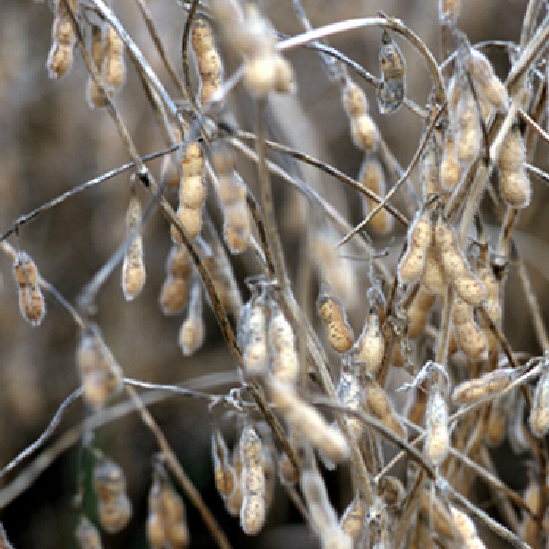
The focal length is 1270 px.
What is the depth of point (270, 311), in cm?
49.2
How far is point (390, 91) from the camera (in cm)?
54.7
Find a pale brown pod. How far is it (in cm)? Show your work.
Pixel: (252, 482)
Endpoints: (251, 425), (254, 535)
Span in the image = √((254 - 251)² + (535 - 425)²) = 110 px
True span ≈ 4.6 cm
Depth = focal length · true span / span in the image = 1270 · 4.6 / 110 = 53.1 cm
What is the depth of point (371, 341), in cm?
54.4
